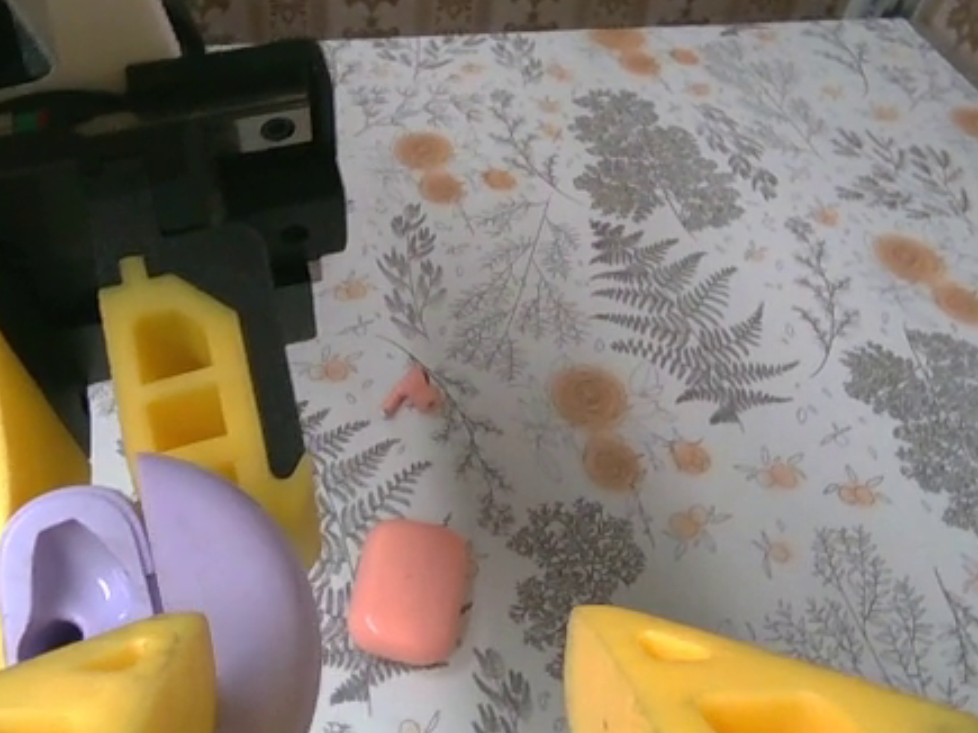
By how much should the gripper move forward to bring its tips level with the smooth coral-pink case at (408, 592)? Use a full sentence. Measured along the approach axis, the fingertips are short of the smooth coral-pink case at (408, 592) by 0.204 m.
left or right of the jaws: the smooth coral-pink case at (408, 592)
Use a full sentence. Measured against the claw, the smooth coral-pink case at (408, 592) lies right.
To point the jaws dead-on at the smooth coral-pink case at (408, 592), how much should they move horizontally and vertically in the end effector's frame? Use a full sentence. In the gripper's frame, pointing the fingers straight at the smooth coral-pink case at (408, 592) calls for a shift of 0.011 m right and 0.179 m down.
